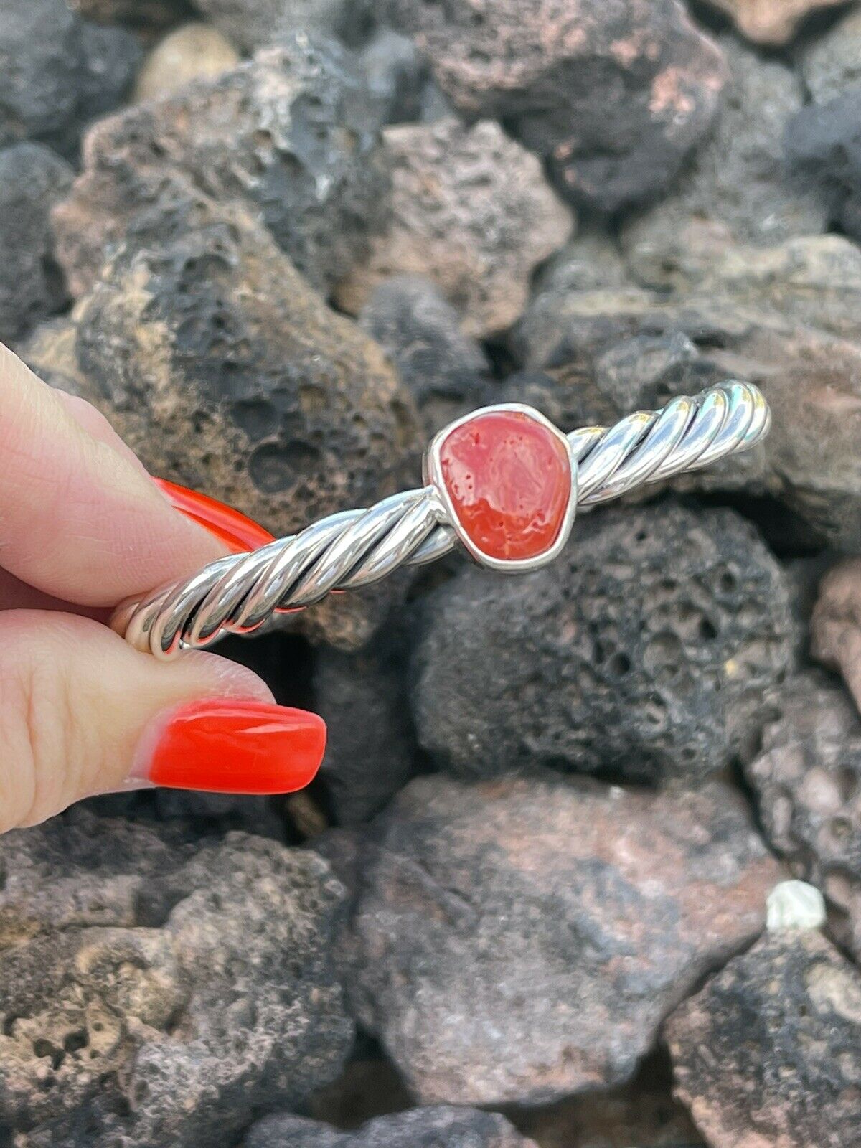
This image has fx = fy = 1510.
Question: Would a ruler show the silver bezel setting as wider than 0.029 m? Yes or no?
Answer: No

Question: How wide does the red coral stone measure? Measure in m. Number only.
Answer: 0.011

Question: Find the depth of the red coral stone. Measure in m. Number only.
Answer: 0.133

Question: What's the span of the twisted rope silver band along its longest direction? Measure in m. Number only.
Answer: 0.061

